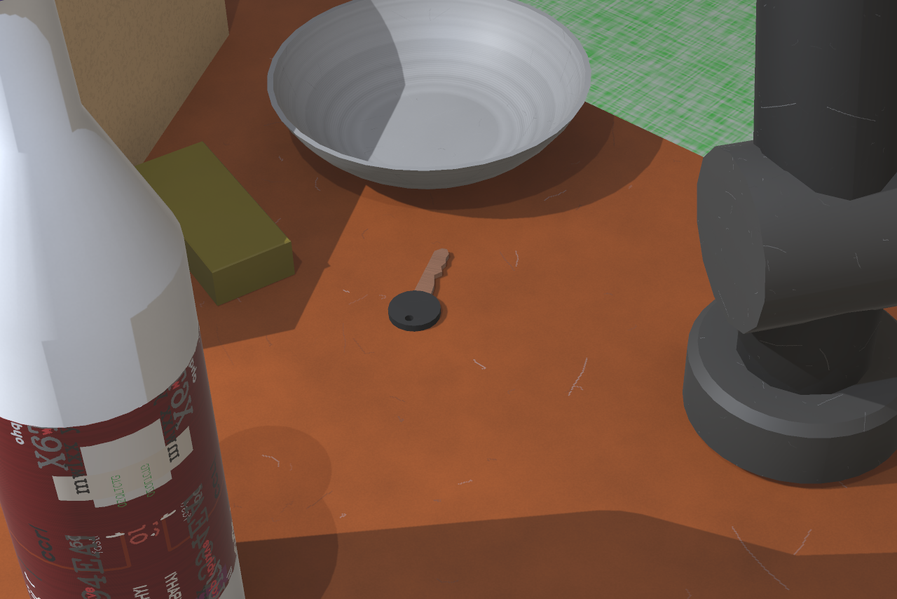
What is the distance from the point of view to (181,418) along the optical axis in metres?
0.513

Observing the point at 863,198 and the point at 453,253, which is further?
the point at 453,253

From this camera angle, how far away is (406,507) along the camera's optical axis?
2.161ft

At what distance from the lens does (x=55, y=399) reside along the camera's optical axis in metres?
0.480

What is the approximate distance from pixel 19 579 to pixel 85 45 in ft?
0.840

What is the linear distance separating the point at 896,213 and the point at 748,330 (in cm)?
7.0

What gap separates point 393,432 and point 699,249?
0.186 meters

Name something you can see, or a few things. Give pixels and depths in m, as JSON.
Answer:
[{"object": "block", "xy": [219, 224], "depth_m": 0.764}]

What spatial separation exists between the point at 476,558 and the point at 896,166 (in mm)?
221

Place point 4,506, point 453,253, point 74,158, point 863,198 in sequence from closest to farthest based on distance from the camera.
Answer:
point 74,158
point 4,506
point 863,198
point 453,253

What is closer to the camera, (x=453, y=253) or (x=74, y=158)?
(x=74, y=158)

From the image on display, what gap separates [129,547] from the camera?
52.9 centimetres

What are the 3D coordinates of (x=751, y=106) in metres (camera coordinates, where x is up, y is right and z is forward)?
(0.268, 0.423, 2.251)

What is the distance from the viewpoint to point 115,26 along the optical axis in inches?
30.68

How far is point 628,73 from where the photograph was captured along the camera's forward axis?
2.319 m

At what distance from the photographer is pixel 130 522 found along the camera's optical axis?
522 millimetres

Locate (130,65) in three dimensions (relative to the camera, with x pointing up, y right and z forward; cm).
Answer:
(11.6, -15.8, 80.4)

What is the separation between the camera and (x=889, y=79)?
1.886ft
